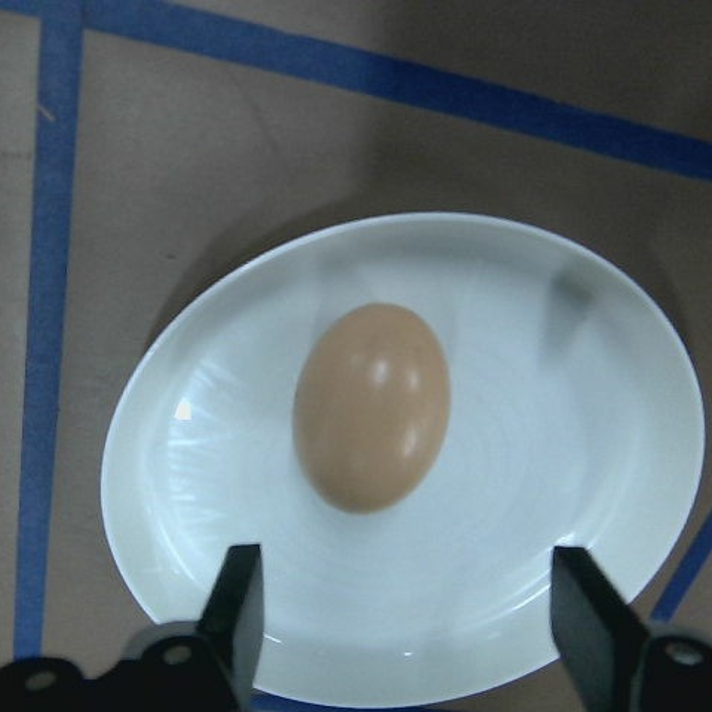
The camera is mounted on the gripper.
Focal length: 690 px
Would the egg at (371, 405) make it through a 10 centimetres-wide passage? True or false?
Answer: true
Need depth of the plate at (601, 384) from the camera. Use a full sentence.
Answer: The image puts the plate at (601, 384) at a depth of 21.5 centimetres.
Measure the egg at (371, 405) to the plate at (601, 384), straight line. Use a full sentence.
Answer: The egg at (371, 405) and the plate at (601, 384) sit about 7.3 centimetres from each other.
